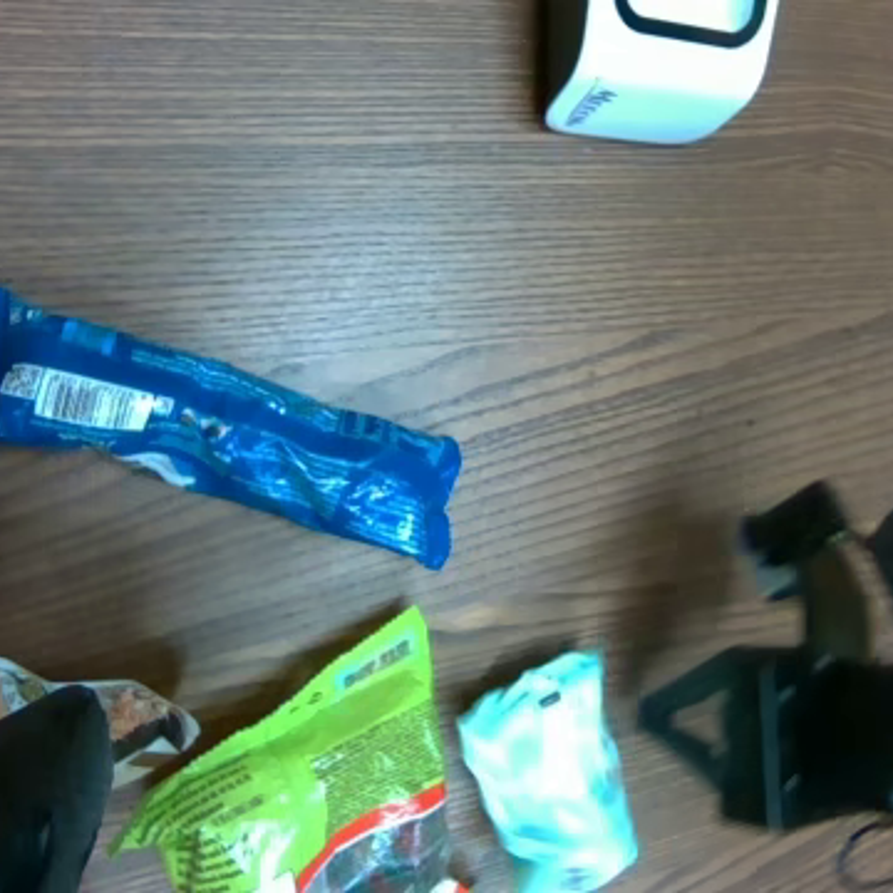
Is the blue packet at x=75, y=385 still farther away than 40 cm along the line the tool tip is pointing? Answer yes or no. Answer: No
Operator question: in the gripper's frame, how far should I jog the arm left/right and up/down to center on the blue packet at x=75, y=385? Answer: Left by 0.159 m / down by 0.034 m
